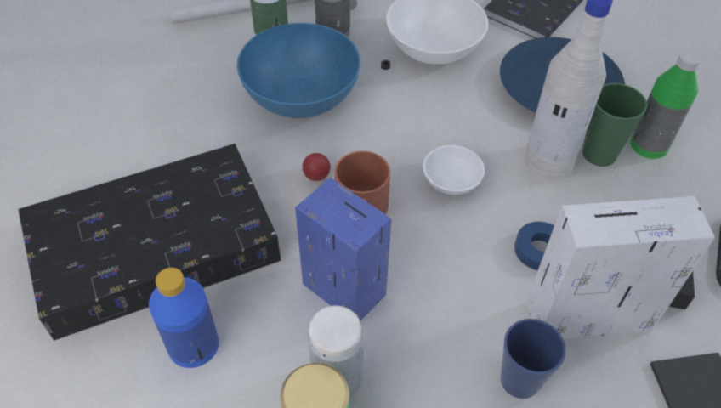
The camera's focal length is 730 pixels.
**Question:** Estimate the camera's range to the bowl at (437, 28).
[A] 132 cm
[B] 71 cm
[C] 38 cm
**Answer:** [A]

**Question:** Can you tell how far the box at (343, 247) is from the camera?
[A] 83 cm
[B] 52 cm
**Answer:** [A]

**Question:** what's the real distance the spot at (567, 312) to the cup at (611, 128)
[A] 18 cm
[B] 31 cm
**Answer:** [B]

**Question:** is the cup at (611, 128) further away than 69 cm from cam
[A] Yes
[B] No
**Answer:** [A]

**Question:** How far away does the bottle at (569, 98) sit from the point where this was shot?
[A] 97 cm
[B] 69 cm
**Answer:** [A]

